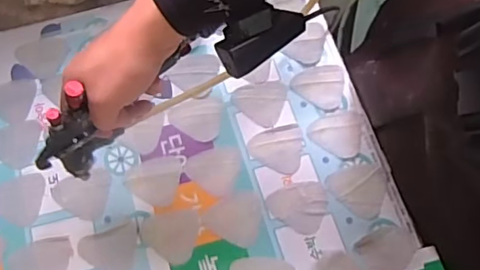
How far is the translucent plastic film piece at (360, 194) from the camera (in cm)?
56.4
